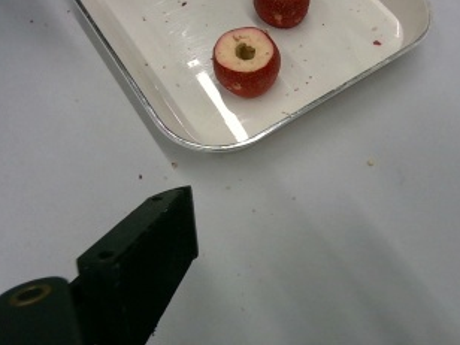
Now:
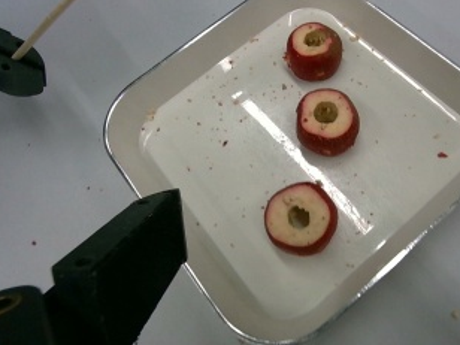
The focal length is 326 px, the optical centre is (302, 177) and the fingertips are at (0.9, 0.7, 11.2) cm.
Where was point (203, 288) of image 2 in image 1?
[148, 105]
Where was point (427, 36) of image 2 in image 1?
out of view
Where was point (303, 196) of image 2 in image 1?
[252, 36]
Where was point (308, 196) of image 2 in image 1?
[256, 36]
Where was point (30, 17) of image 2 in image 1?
out of view
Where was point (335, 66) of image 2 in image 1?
out of view
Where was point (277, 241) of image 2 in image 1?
[222, 67]
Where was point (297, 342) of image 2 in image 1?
[234, 150]
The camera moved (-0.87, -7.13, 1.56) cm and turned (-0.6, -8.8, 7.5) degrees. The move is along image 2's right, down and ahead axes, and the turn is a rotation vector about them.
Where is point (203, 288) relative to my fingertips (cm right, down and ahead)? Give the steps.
In image 1: (148, 105)
Lens distortion: small
Without the rotation = (148, 105) rotated by (0.6, 8.8, -7.5) degrees = (198, 122)
Shift in y = 122 - 288 = -166 px
Pixels from centre = 122 - 177 = -55 px
Depth = (focal length * move down - pixels from centre * move ahead) / shift = (326 * (-7.13) - (-55) * 1.56) / (-166) = (-2324.38 - (-85.8)) / (-166) = -2238.58 / (-166) = 13.5 cm
Right of the camera = (x - centre x) * depth / focal length = (203 - 302) * 13.5 / 326 = -4.1 cm
Down from the camera = (y - centre y) * depth / focal length = (288 - 177) * 13.5 / 326 = 4.6 cm
From the fingertips = (right, down, depth) - fingertips = (-4.1, 4.6, 13.5) - (0.9, 0.7, 11.2) = (-5.0, 3.9, 2.3) cm
Between the fingers? no
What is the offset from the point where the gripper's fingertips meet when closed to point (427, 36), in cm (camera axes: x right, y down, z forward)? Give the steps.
In image 1: out of view, so can't triangulate
Depth: about 17.9 cm
Right of the camera = (x - centre x) * depth / focal length = (427 - 302) * 17.9 / 326 = 6.9 cm
Down from the camera = (y - centre y) * depth / focal length = (36 - 177) * 17.9 / 326 = -7.7 cm
From the fingertips = (right, down, depth) - fingertips = (6.9, -7.7, 17.9) - (0.9, 0.7, 11.2) = (6.0, -8.4, 6.7) cm
Between the fingers? no
